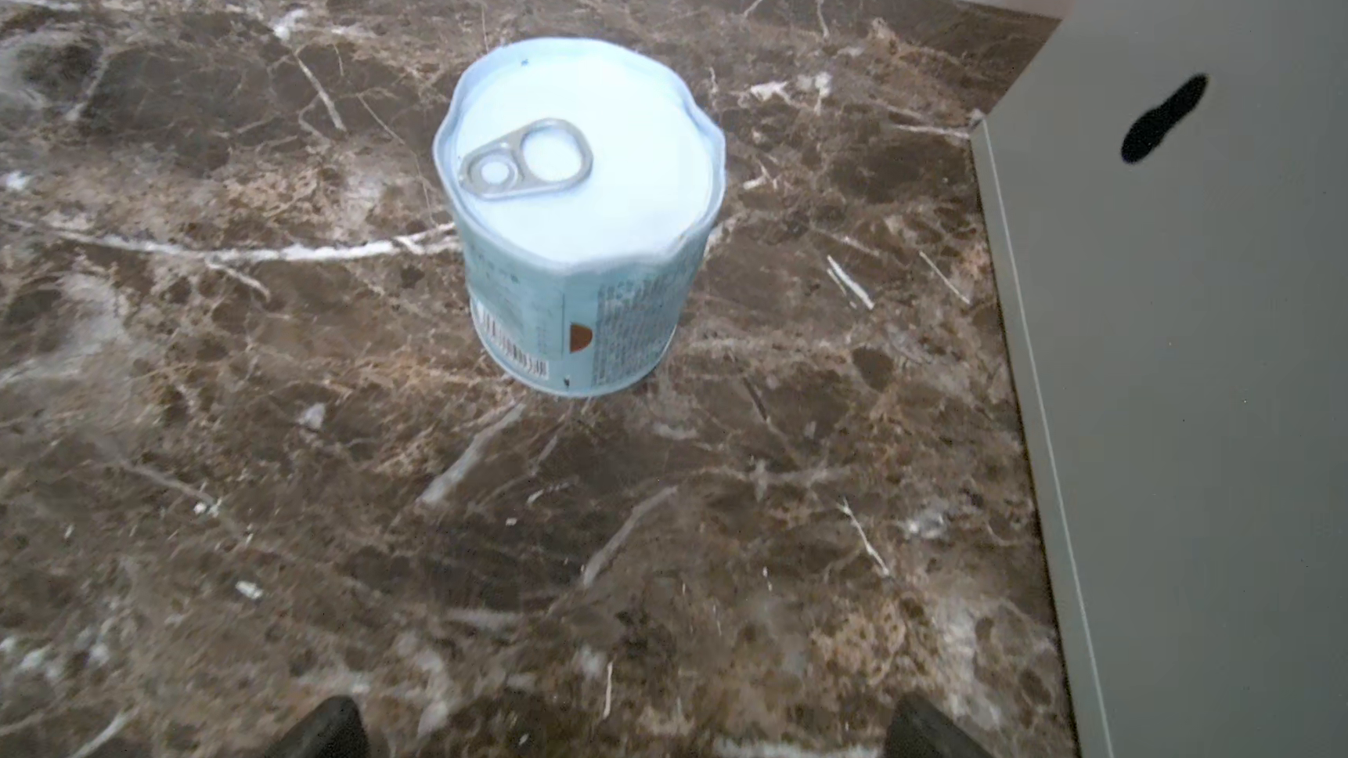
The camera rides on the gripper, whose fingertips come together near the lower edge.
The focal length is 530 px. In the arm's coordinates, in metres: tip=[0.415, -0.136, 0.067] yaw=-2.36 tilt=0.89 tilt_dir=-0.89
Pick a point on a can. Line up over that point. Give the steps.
Can: at (578, 144)
Where the gripper would land: (590, 717)
Offset right in the image ≈ -0.011 m
Offset up in the image ≈ 0.127 m
Image right, in the arm's axes = (cos(yaw), sin(yaw)) = (cos(-2.36), sin(-2.36)) = (-0.710, -0.704)
Image up, in the arm's axes = (-sin(yaw), cos(yaw)) = (0.704, -0.710)
Move = offset right × image right + offset up × image up = -0.011 × (-0.710, -0.704) + 0.127 × (0.704, -0.710) = (0.097, -0.082) m
Target = tip + move = (0.415, -0.136) + (0.097, -0.082) = (0.512, -0.218) m
Length of the move = √(0.097² + (-0.082)²) = 0.127 m
Lined up to begin with (within 0.02 m)? 0.127 ≥ 0.02, so no
